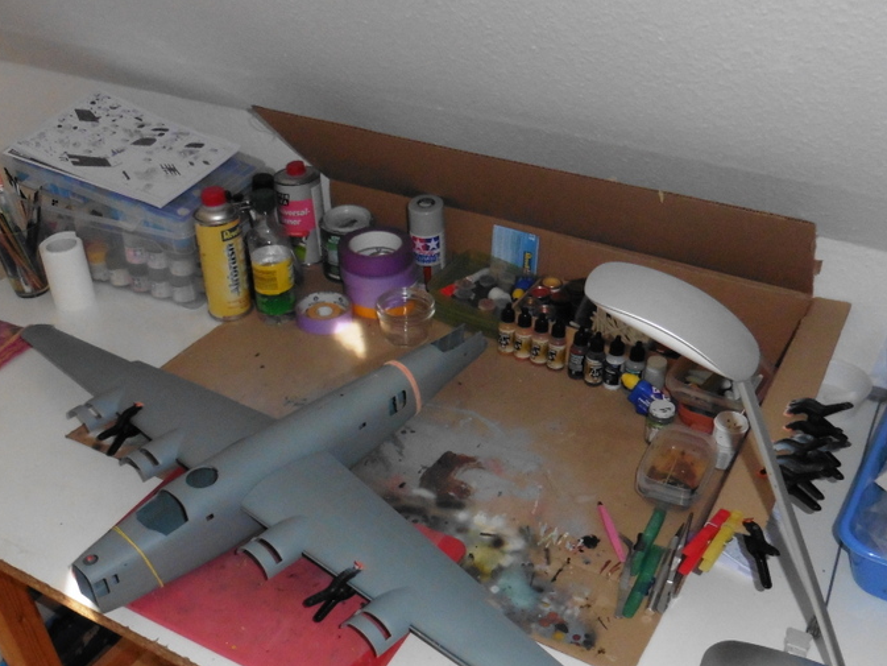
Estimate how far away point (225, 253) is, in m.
1.36
